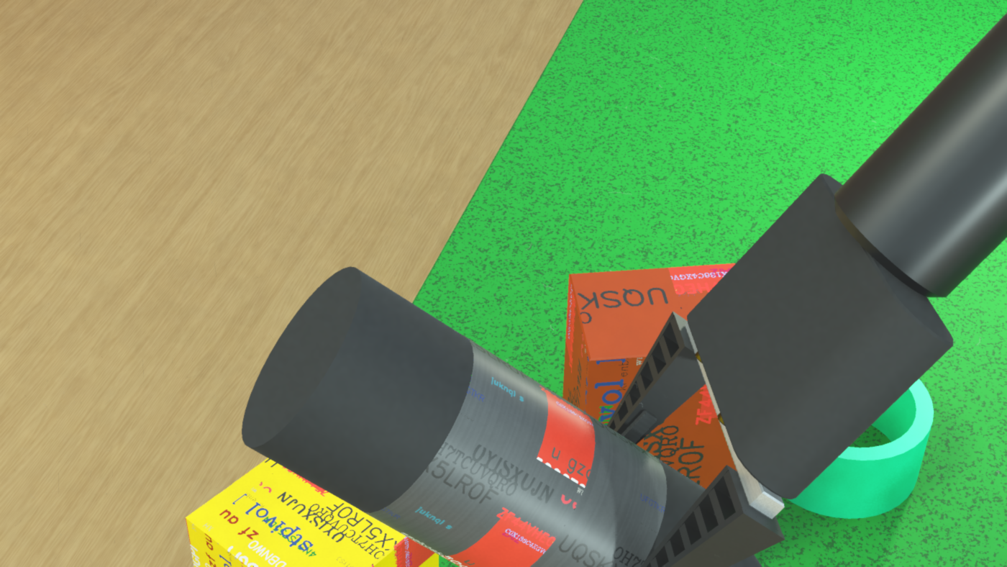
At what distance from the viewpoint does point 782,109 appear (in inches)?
47.68

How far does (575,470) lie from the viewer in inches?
17.85

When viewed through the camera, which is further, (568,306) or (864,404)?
(568,306)

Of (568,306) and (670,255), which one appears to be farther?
(670,255)

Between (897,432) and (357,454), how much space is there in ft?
1.865

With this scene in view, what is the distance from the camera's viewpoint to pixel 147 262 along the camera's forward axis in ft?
7.175

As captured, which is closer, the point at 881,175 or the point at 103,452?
the point at 881,175

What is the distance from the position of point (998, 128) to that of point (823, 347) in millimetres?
74

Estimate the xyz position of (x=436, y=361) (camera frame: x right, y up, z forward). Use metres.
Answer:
(-0.019, -0.022, 0.438)

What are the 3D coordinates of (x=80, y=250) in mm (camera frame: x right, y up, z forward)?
(-601, 46, 2206)

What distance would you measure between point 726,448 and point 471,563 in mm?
356

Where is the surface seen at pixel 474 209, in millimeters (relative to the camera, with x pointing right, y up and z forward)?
(-21, 53, 1107)

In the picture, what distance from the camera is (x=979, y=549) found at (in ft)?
2.861

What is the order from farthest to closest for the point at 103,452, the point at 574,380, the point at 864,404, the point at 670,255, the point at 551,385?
1. the point at 103,452
2. the point at 670,255
3. the point at 551,385
4. the point at 574,380
5. the point at 864,404

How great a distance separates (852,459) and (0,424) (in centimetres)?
136.0

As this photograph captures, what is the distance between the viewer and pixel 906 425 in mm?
911

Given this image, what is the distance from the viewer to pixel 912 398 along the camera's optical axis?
89.9 centimetres

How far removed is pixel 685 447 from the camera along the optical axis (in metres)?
0.789

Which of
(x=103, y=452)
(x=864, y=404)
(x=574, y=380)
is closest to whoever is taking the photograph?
(x=864, y=404)

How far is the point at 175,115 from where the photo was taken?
8.105 ft

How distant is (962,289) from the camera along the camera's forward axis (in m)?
1.046

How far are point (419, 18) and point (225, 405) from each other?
3.234ft

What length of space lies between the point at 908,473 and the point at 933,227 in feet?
1.602
